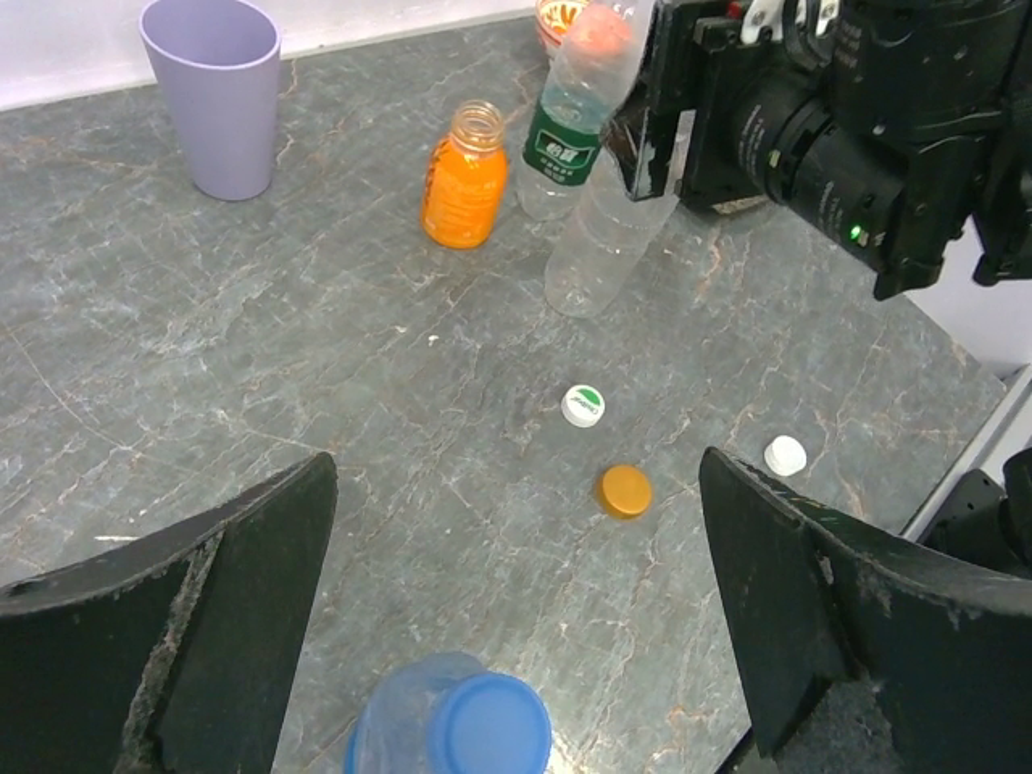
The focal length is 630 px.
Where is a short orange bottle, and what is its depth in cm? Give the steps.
Location: (468, 170)
Edges: (450, 247), (483, 102)
Size in the image = √((483 - 450)² + (247 - 102)²) = 149 px
Physical size ≈ 11.9 cm
Depth = focal length · physical size / size in the image = 630 · 11.9 / 149 = 50.3 cm
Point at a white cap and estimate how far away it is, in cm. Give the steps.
Location: (582, 402)
Edges: (568, 391), (598, 420)
Size in the image = √((598 - 568)² + (420 - 391)²) = 42 px
Physical size ≈ 3.2 cm
Depth = focal length · physical size / size in the image = 630 · 3.2 / 42 = 48.0 cm
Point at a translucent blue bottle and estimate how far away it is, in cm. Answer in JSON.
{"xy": [442, 716], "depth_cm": 16.7}
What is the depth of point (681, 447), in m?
0.51
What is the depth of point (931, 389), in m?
0.63
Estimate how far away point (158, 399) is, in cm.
41.2
